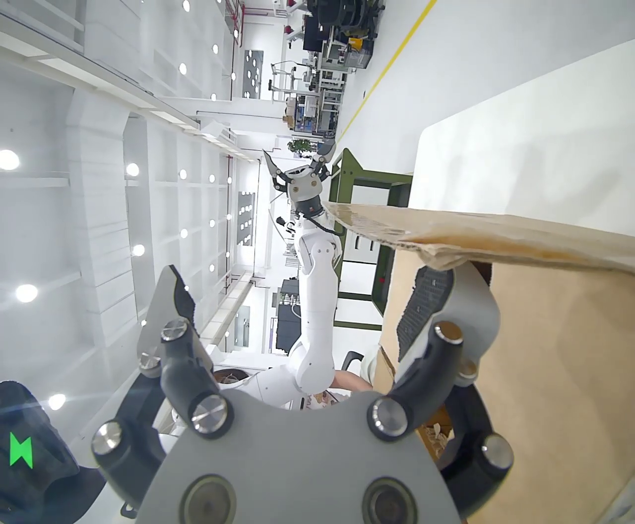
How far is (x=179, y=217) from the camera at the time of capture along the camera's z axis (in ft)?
19.288

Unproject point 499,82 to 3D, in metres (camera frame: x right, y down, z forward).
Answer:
(0.937, -0.829, 1.050)

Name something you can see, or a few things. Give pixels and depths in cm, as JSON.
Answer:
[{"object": "cardboard box", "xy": [545, 347], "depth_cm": 11.8}]

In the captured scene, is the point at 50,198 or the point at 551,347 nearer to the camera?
the point at 551,347

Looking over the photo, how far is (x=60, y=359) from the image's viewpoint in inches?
142.80

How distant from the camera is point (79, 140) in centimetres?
372.6

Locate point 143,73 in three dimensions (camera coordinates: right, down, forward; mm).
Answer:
(-3100, -3384, 4206)

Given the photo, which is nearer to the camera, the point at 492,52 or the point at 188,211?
the point at 492,52

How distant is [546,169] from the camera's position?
0.264 metres

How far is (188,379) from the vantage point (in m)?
0.065

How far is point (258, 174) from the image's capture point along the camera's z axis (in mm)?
7270

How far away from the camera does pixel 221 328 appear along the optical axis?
6.714 meters

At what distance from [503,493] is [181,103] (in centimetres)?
698.4

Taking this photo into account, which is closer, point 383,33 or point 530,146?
point 530,146

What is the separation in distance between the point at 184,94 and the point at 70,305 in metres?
4.963

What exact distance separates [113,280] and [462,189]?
5.834m

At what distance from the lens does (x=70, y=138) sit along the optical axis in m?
3.606

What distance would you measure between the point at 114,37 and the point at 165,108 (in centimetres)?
137.6
